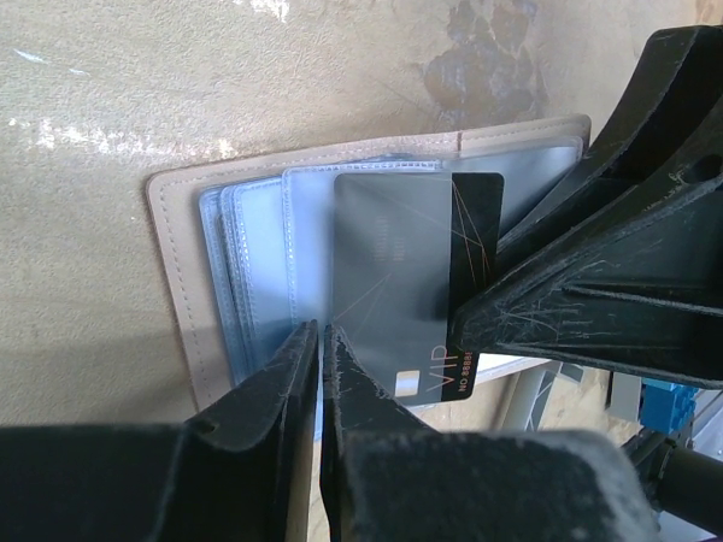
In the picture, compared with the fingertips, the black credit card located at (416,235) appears higher.
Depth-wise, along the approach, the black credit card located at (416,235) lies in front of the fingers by 0.7 inches.
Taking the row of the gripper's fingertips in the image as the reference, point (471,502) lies below it.
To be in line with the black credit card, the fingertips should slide 1.2 inches right.
